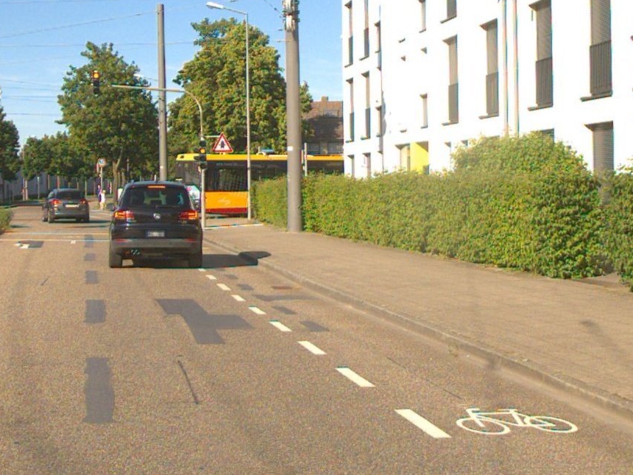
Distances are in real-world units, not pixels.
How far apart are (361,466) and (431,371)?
10.9 ft

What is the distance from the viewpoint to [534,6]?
28.1 m

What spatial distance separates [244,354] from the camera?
431 inches

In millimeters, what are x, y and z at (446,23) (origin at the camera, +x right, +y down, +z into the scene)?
(3757, -5899, 34221)

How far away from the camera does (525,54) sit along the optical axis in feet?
93.0

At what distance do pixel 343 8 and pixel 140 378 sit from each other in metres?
38.9

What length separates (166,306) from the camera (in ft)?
50.4

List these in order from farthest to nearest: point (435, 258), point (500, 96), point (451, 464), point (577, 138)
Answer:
1. point (500, 96)
2. point (577, 138)
3. point (435, 258)
4. point (451, 464)

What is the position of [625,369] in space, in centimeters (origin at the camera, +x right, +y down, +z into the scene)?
(243, 99, 946)

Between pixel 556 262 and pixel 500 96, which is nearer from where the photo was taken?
pixel 556 262

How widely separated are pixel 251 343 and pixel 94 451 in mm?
4999

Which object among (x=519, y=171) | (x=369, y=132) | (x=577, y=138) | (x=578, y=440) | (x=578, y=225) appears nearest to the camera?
(x=578, y=440)

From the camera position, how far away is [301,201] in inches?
1472

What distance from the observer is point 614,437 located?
7532 mm

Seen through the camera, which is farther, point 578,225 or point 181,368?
point 578,225

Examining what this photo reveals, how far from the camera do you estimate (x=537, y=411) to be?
823 cm

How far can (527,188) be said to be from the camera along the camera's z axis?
1854 centimetres

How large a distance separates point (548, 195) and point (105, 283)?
709 centimetres

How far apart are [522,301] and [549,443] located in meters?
7.22

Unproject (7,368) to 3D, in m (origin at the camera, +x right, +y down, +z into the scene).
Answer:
(-2.60, 1.05, 9.96)

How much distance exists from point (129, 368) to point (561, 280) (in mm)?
8155

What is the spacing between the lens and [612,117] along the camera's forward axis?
2423 centimetres
